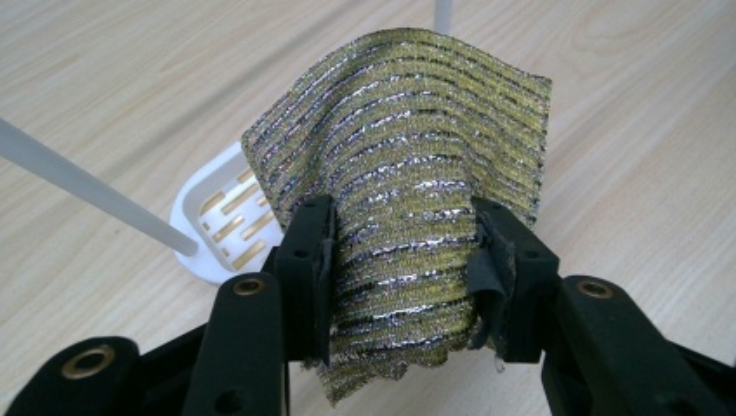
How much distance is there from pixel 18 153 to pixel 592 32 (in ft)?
0.91

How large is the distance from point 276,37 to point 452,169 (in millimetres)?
201

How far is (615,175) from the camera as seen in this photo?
7.47 inches

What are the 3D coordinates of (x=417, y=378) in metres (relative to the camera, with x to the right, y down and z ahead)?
(0.022, 0.074, 0.161)

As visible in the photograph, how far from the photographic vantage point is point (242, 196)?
18.4cm

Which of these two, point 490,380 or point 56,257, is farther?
point 56,257

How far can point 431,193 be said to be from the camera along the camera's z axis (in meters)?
0.09

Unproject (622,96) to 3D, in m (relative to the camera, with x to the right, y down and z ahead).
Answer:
(0.144, -0.063, 0.209)

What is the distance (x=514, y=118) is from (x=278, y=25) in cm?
19.3

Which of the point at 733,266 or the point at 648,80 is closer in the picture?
the point at 733,266

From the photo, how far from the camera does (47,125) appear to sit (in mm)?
230

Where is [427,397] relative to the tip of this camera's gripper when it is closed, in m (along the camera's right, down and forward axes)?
(0.015, 0.074, 0.046)

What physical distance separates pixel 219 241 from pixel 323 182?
0.09 meters

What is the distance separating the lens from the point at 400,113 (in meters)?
0.10

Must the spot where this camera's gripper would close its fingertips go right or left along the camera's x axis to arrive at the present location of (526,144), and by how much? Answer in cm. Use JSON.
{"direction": "right", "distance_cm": 4.0}

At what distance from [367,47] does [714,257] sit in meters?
0.18

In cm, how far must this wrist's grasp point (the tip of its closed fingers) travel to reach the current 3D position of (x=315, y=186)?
2.9

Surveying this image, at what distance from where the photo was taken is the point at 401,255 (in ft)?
0.27

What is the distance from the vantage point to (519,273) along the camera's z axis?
73 mm

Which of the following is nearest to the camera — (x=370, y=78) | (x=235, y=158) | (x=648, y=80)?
(x=370, y=78)

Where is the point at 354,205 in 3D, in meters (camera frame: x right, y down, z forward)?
(-0.003, 0.000, 0.092)

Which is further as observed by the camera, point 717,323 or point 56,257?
point 56,257

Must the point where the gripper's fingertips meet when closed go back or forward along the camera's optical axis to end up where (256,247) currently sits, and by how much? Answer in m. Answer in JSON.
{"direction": "forward", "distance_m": 0.060}

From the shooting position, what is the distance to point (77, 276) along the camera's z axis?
19.0 centimetres

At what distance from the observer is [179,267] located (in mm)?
188

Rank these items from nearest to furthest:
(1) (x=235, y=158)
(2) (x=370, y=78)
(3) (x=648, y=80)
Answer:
(2) (x=370, y=78), (1) (x=235, y=158), (3) (x=648, y=80)

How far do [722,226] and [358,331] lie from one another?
19.6 cm
